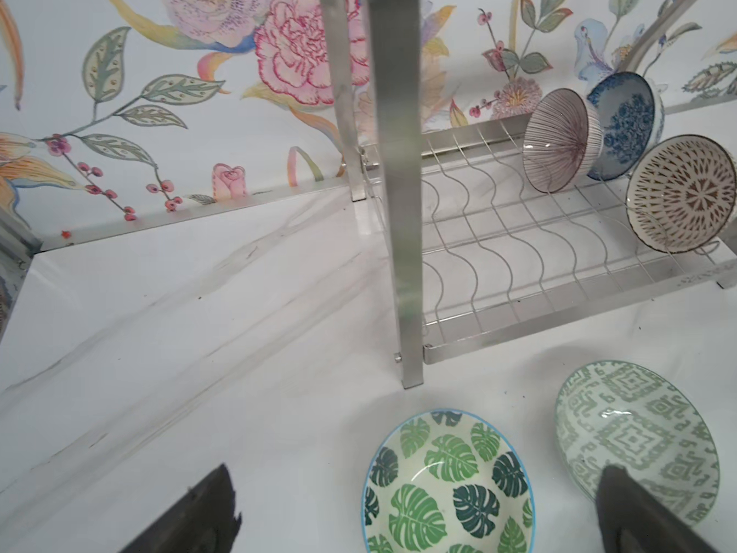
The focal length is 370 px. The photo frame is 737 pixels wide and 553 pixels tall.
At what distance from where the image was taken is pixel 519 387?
34.6 cm

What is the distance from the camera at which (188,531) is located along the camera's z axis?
0.266 ft

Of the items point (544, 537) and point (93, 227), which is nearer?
point (544, 537)

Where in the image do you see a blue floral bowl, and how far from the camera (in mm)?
(627, 121), 442 mm

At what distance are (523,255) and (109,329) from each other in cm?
48.2

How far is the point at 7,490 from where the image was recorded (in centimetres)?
36.4

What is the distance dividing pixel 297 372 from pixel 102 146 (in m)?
0.37

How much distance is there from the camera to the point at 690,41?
1.768 feet

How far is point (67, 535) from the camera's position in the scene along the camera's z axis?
33.6 centimetres

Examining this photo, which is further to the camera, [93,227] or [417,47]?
[93,227]

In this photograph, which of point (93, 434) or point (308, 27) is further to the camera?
point (308, 27)

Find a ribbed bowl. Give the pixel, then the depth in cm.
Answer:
(562,139), 43.5 cm

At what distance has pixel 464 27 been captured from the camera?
476 millimetres

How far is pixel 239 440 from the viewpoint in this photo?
14.16 inches

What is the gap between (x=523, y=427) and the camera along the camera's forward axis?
12.82 inches

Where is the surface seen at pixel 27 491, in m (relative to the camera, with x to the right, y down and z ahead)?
(-0.291, 0.175, 0.361)

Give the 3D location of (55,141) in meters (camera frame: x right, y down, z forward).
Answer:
(-0.363, -0.148, 0.489)

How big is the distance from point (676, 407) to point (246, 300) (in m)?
0.44

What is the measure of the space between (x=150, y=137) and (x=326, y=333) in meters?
0.33
